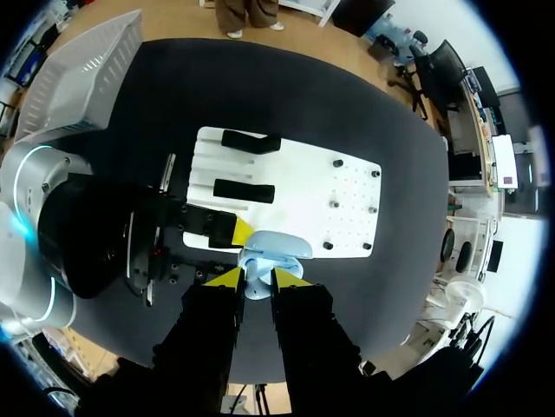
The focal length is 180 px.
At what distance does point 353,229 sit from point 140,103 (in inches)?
15.26

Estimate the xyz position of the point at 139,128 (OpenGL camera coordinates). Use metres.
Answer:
(-0.185, 0.109, -0.205)

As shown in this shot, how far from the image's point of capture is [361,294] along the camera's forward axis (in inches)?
11.10

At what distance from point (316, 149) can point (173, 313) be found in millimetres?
328

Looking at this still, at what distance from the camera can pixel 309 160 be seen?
0.247 meters

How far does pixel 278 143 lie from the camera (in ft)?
0.655

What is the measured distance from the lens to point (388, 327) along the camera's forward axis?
312 mm

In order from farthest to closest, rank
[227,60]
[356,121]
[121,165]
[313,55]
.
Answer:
1. [313,55]
2. [356,121]
3. [227,60]
4. [121,165]

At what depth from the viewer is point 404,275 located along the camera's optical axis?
1.011ft

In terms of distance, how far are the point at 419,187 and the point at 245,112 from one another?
0.394 metres

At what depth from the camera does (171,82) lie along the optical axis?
0.211m

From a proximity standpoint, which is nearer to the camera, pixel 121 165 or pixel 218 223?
pixel 218 223

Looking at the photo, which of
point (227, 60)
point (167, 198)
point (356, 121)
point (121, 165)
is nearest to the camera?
point (167, 198)

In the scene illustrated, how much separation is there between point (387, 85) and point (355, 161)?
1.715m

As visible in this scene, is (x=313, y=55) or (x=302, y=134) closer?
(x=302, y=134)

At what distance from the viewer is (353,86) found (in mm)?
269

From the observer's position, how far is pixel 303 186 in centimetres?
24.6

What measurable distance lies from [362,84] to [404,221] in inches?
11.49

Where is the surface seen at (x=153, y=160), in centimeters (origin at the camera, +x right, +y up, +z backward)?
(-15.2, 5.8, -21.3)

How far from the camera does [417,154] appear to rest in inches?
12.06

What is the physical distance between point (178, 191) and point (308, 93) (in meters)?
0.245

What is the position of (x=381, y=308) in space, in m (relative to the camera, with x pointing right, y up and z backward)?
(0.257, -0.236, -0.299)

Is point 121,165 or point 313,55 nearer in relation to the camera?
point 121,165
